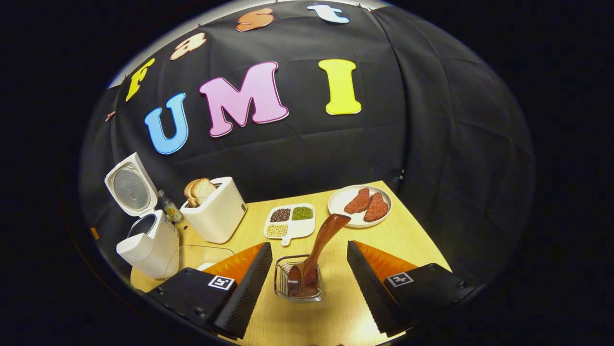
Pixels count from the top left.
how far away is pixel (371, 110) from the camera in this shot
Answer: Approximately 61.0 cm.
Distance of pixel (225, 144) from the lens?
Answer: Approximately 58.5 cm.
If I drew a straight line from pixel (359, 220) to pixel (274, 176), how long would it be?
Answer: Approximately 43.1 cm.
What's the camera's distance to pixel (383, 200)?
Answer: Approximately 43.8 cm.
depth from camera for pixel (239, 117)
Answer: Approximately 54.6 cm.
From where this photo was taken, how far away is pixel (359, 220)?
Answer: Approximately 40.3 cm.
